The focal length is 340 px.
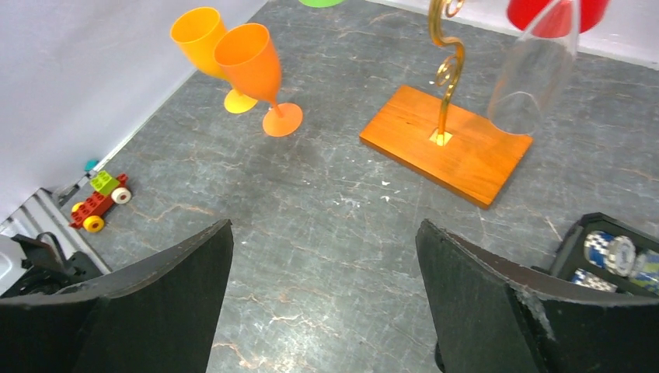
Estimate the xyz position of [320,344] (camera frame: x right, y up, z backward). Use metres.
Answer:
(-0.009, -0.193, -0.412)

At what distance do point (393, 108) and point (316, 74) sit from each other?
0.607 ft

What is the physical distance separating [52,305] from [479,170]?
1.534ft

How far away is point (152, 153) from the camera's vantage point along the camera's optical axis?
2.095 feet

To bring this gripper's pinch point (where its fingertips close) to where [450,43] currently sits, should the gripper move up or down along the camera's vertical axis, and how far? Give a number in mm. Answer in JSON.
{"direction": "up", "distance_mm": 165}

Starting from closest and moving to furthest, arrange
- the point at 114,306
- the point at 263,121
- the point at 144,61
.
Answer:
the point at 114,306
the point at 263,121
the point at 144,61

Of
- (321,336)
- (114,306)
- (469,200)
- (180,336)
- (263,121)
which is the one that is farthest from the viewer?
(263,121)

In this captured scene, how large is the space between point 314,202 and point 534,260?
0.30 meters

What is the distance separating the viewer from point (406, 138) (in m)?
0.50

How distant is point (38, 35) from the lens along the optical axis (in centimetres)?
55.8

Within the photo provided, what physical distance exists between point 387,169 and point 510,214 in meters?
0.17

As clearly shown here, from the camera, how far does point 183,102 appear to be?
0.69 meters

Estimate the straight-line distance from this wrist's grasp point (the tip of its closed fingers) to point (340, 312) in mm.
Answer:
309

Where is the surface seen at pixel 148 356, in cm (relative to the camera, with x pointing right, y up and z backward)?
(-4.3, -4.0, -7.9)

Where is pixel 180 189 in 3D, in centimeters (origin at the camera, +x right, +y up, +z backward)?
(-25.5, -0.3, -58.1)

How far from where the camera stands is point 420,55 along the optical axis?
23.46 inches

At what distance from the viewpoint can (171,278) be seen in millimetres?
90

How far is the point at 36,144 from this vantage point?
627 millimetres

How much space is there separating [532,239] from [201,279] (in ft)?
1.38

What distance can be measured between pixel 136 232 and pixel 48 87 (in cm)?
31.7

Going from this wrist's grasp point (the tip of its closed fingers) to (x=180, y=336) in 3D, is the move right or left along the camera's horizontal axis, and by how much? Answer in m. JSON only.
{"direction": "left", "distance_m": 0.041}

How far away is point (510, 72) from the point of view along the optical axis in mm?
299

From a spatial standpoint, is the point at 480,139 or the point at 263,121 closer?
the point at 480,139

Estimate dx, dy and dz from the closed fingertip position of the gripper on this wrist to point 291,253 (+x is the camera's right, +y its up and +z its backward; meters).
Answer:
(-0.051, -0.077, -0.328)

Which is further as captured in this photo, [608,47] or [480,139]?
[608,47]

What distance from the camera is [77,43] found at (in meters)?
0.60

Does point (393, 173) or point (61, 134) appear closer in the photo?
point (393, 173)
